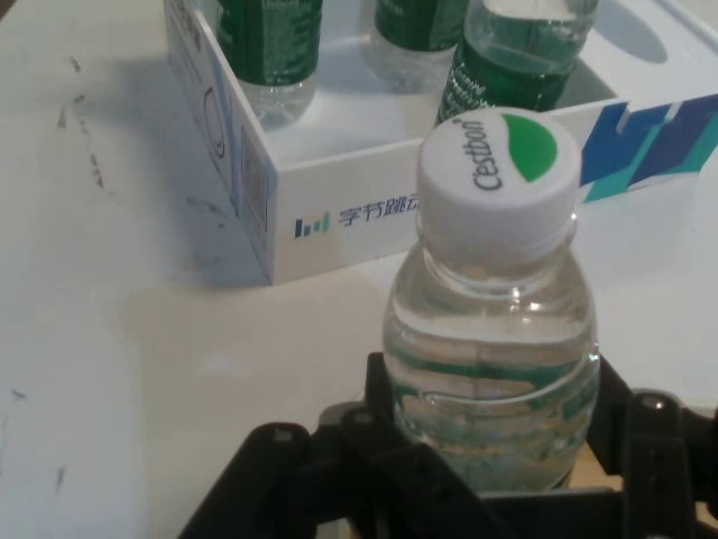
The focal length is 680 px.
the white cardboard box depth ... 12.2 inches.
